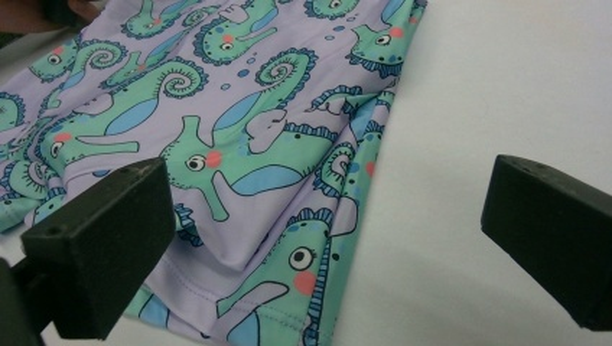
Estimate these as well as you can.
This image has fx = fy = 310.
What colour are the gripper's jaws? Black
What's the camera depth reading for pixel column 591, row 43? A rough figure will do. 7 inches
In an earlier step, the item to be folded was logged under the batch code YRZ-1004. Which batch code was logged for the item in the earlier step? The batch code logged for the item was YRZ-1004.
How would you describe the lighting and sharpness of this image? The lighting is rather dim, and the image is somewhat soft and grainy.
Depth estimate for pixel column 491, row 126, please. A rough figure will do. 6 inches
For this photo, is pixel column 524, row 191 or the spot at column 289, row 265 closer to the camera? pixel column 524, row 191
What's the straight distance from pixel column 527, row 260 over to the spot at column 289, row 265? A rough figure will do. 3 inches
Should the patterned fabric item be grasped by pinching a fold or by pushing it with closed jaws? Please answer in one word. Pinching
